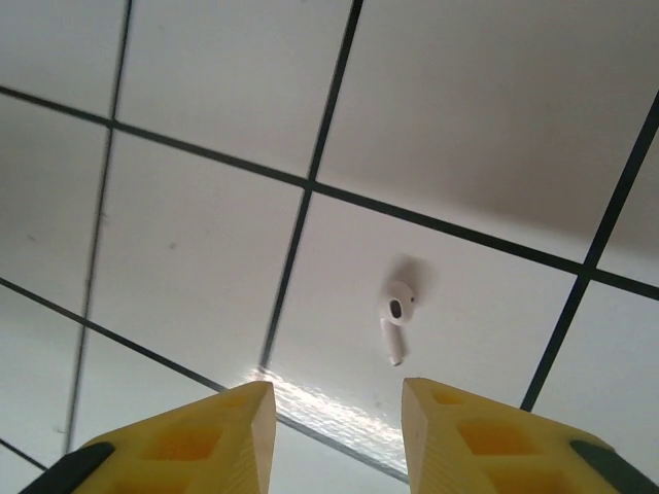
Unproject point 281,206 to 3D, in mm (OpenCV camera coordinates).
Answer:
(-19, -18, 162)

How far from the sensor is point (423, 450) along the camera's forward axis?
0.232 feet

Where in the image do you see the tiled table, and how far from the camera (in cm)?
(186, 237), 17.8 cm

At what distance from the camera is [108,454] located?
61mm

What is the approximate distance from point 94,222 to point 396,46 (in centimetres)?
15.8

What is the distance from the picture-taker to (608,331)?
0.431ft

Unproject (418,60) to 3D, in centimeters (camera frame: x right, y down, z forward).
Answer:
(3.0, -6.5, 13.8)

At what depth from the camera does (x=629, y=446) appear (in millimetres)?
134

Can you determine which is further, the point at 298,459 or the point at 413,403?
the point at 298,459

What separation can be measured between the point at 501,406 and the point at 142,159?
171 mm

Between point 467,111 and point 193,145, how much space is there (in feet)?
0.360

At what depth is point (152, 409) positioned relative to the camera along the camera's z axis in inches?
7.84

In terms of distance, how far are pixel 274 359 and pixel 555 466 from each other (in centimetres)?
13.0

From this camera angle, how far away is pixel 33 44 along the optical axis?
0.191 meters

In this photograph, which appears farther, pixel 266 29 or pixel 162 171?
pixel 162 171

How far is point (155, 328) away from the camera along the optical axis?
191 millimetres

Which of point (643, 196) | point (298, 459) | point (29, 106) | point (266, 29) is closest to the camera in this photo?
point (643, 196)

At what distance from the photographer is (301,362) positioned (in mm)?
169
